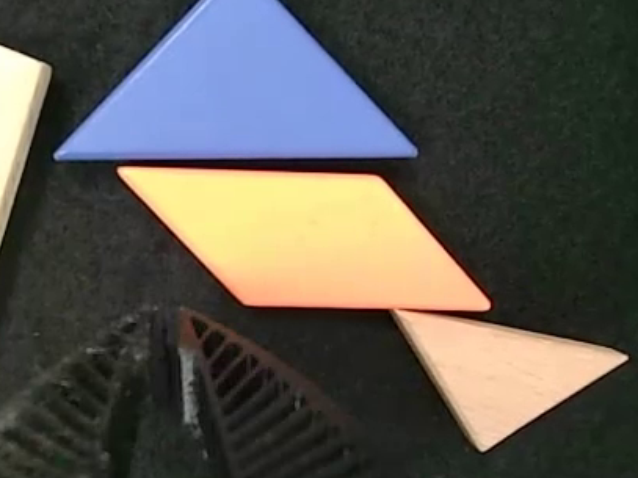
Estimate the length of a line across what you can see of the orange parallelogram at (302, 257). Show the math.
Physical span ≈ 2.6 cm
Edge pixels: (301, 306), (306, 173)
Span in pixels = √((306 − 301)² + (306 − 173)²) = 133 px
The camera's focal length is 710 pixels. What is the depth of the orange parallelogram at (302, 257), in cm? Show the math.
Distance = focal length × physical span ÷ span in pixels = 710 × 2.6 ÷ 133 = 13.9 cm
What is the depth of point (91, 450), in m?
0.094
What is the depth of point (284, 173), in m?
0.133
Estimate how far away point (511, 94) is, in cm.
14.1
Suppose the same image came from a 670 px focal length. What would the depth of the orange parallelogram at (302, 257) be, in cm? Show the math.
Distance = focal length × physical span ÷ span in pixels = 670 × 2.6 ÷ 133 = 13.1 cm
